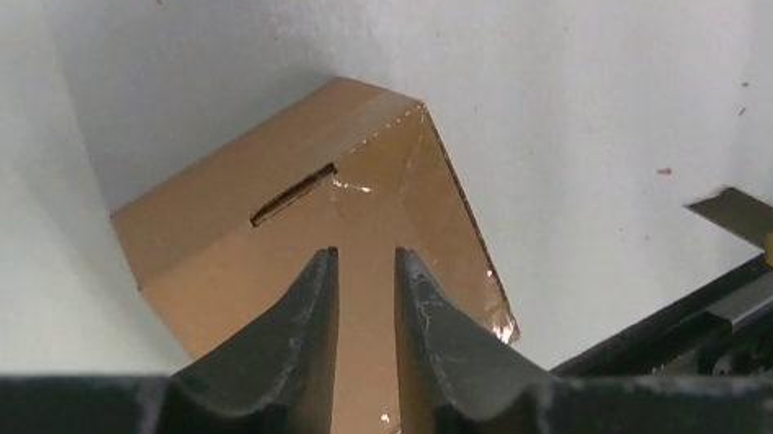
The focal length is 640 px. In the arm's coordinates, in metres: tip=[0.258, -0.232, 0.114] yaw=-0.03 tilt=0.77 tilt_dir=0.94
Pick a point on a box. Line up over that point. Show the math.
Box: pixel (350, 172)
Where the gripper would land: (286, 194)
Error right in the picture ≈ 0.021 m
Error up in the picture ≈ 0.005 m
Picture right, in the arm's axes = (cos(yaw), sin(yaw)) = (cos(-0.03), sin(-0.03)) = (1.000, -0.030)
Picture up, in the arm's axes = (-sin(yaw), cos(yaw)) = (0.030, 1.000)
Move = error right · picture right + error up · picture up = 0.021 · (1.000, -0.030) + 0.005 · (0.030, 1.000) = (0.021, 0.004) m
Target = tip + move = (0.258, -0.232) + (0.021, 0.004) = (0.279, -0.228) m
Length of the move = √(0.021² + 0.004²) = 0.021 m
Lined up to begin with (within 0.02 m)? 0.021 ≥ 0.02, so no
